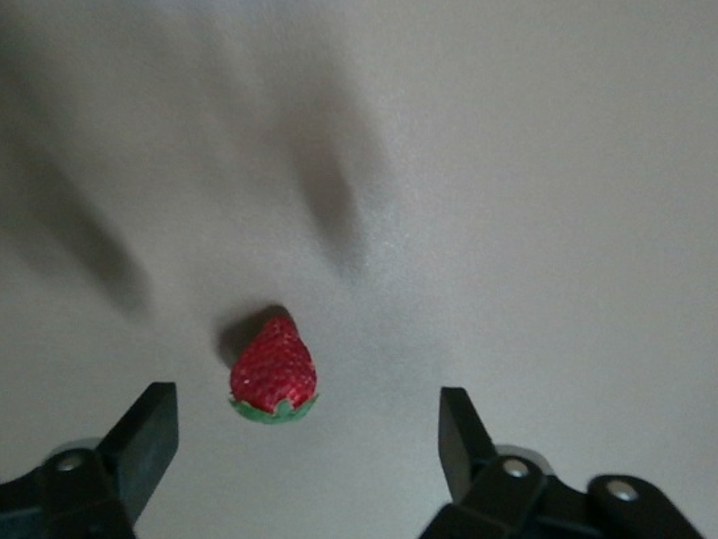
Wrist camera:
the red strawberry real width	0.03 m.
the red strawberry depth	0.18 m.
